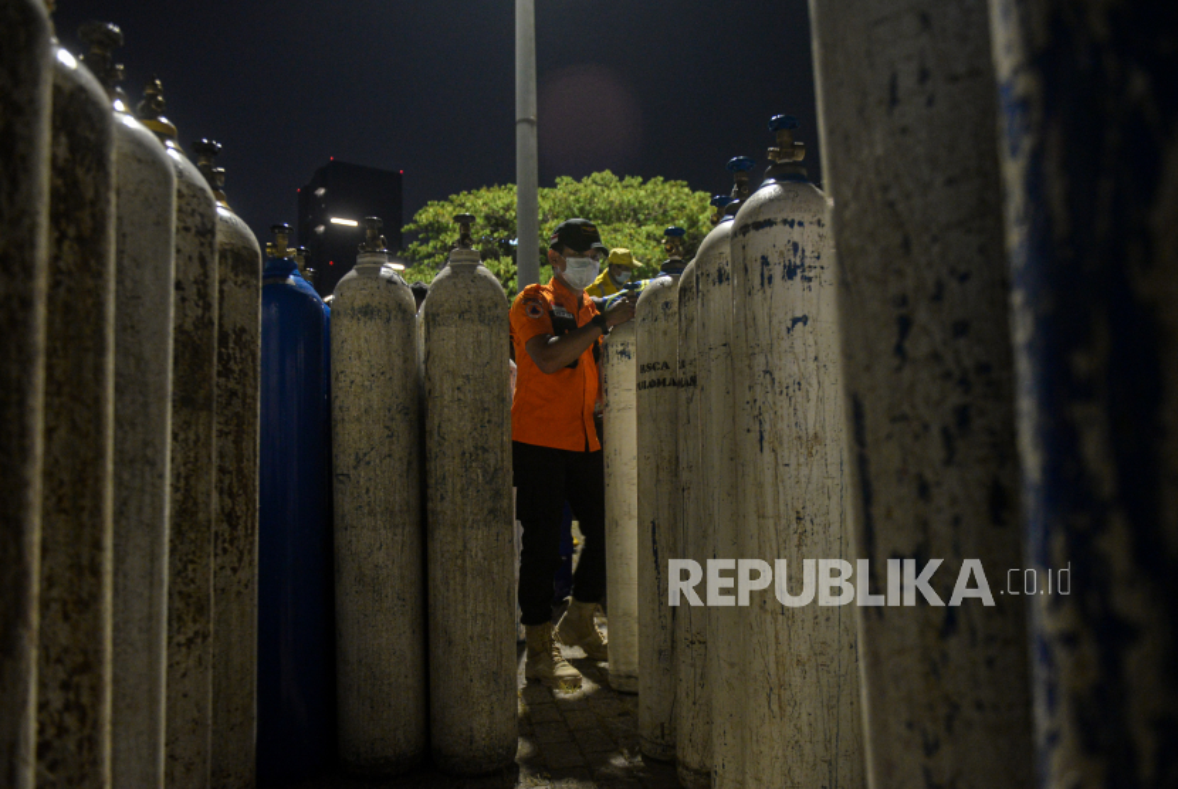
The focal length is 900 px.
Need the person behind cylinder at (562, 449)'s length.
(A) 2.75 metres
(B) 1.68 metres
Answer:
(B) 1.68 metres
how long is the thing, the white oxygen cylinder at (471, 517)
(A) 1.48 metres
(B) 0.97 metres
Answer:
(A) 1.48 metres
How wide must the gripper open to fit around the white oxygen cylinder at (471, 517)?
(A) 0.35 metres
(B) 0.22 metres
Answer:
(B) 0.22 metres
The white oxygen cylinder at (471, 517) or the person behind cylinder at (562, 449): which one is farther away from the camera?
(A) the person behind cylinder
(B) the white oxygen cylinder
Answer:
(A) the person behind cylinder
